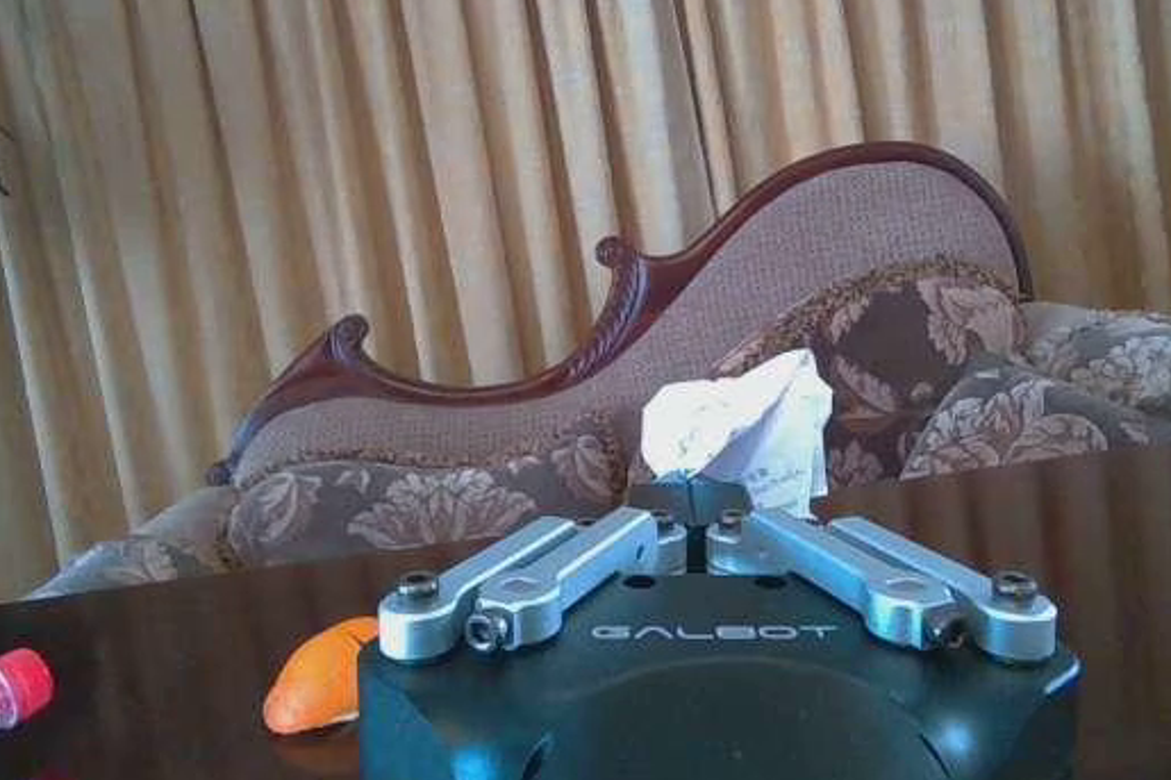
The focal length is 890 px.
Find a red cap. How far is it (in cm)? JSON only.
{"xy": [17, 683], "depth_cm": 41.5}
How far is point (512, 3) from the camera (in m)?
2.257
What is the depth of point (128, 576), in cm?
135.1
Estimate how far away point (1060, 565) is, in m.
0.457
